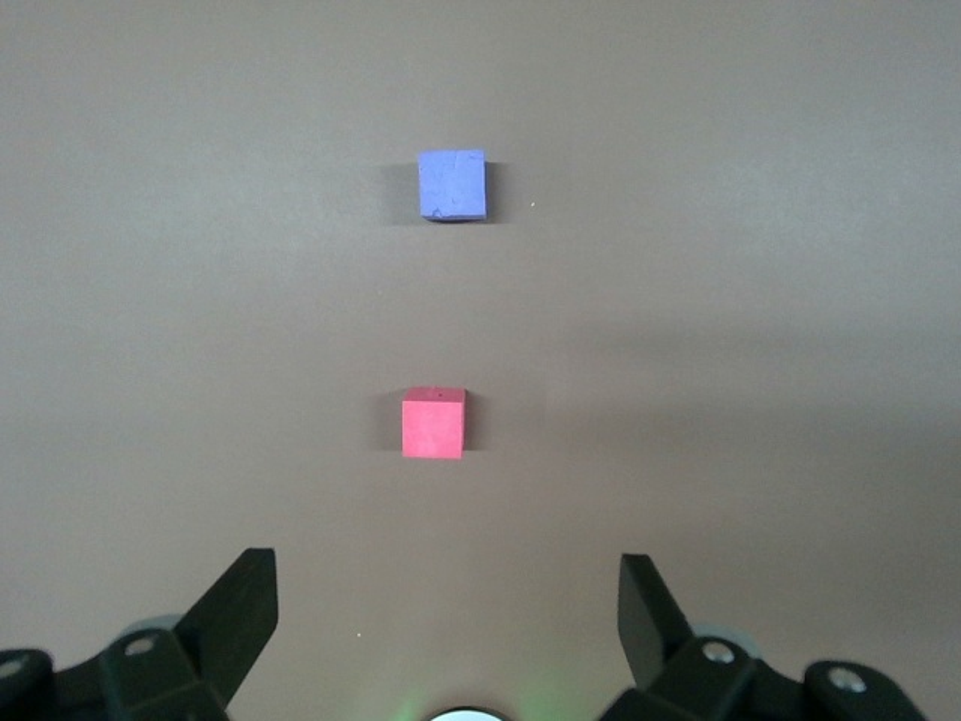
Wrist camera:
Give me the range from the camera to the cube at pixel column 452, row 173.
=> 21.3 inches
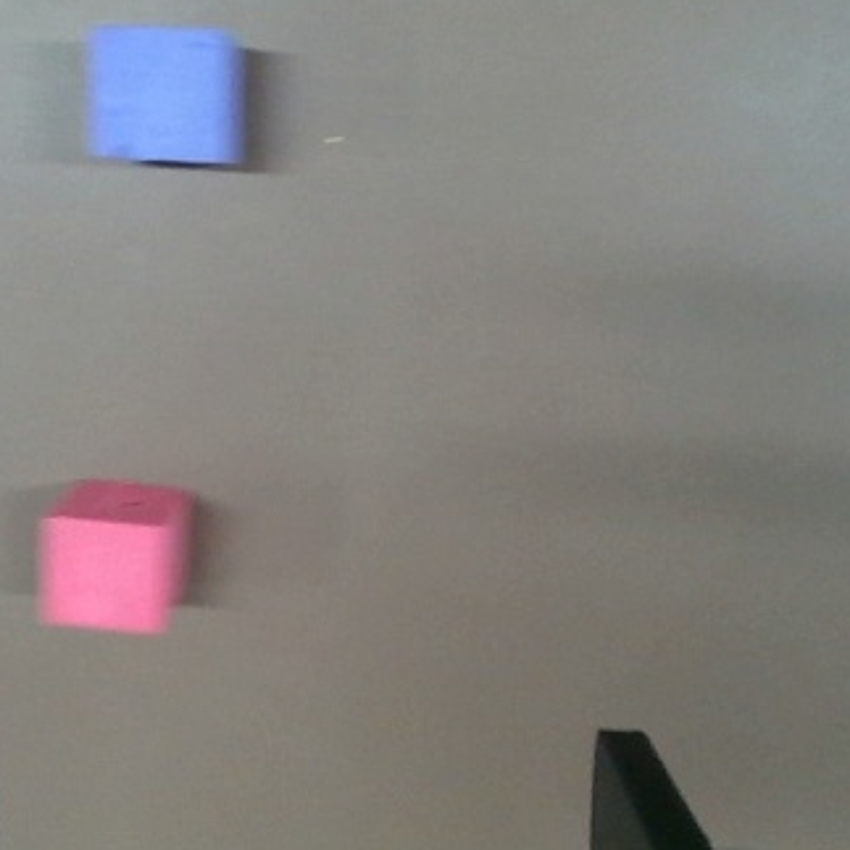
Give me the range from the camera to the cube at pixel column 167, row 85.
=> 18.4 inches
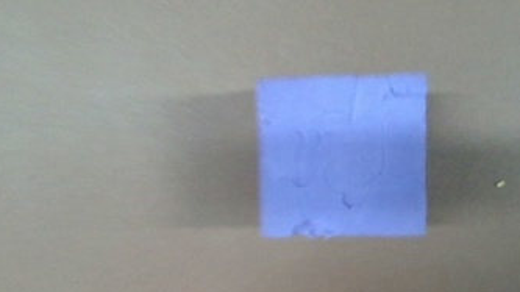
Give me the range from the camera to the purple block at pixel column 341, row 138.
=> 8.9 inches
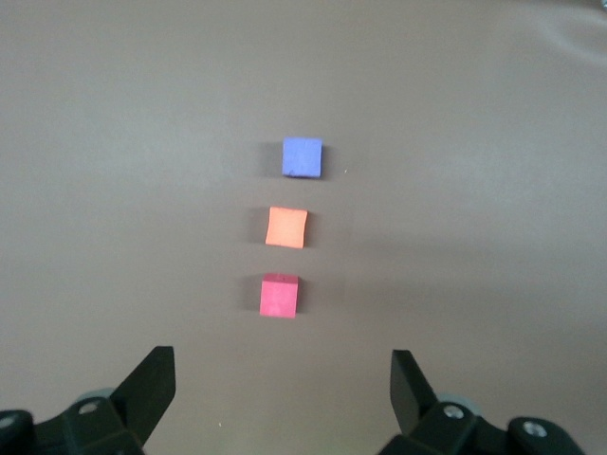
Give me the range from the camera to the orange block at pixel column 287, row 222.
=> 23.5 inches
